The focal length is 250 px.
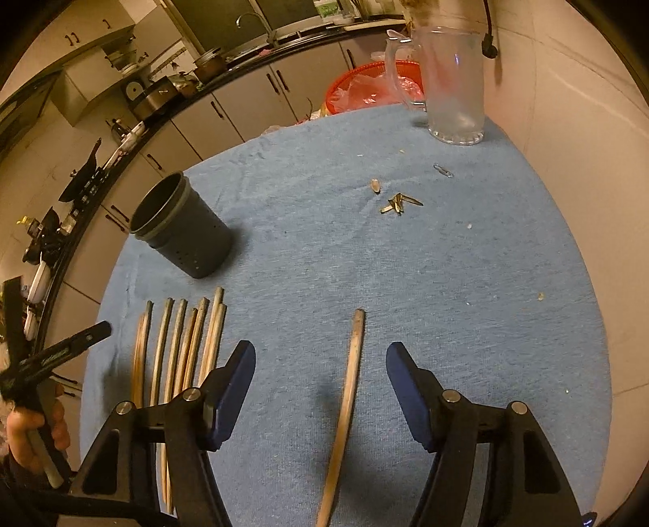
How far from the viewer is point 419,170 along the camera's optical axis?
237mm

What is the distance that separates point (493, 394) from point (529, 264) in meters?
0.112

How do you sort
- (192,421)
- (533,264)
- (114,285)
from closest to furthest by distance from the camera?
(192,421) < (533,264) < (114,285)

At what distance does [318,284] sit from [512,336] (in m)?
0.164

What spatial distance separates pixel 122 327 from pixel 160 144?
1344 mm

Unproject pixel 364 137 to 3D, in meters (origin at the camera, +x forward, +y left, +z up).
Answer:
(0.296, -0.061, 0.195)

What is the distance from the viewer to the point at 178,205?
196mm

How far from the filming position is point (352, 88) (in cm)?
43.6

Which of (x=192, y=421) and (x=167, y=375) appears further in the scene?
(x=167, y=375)

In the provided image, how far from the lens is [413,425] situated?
0.245ft

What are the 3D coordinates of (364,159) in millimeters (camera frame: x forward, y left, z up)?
(273, -54, 147)

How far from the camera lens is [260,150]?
0.371 m

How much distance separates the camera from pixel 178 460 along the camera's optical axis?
0.044 metres

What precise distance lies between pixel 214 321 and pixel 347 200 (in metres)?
0.180

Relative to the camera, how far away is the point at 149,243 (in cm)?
20.2

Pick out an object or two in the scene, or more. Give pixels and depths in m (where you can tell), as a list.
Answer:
- single chopstick (350, 365): 0.169 m
- cup (182, 235): 0.214 m
- clear glass pitcher (454, 81)
- clip (444, 170): 0.227 m
- red basket (365, 89): 0.439 m

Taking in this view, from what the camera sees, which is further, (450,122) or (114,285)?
(114,285)

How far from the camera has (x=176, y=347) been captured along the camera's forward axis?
229 mm
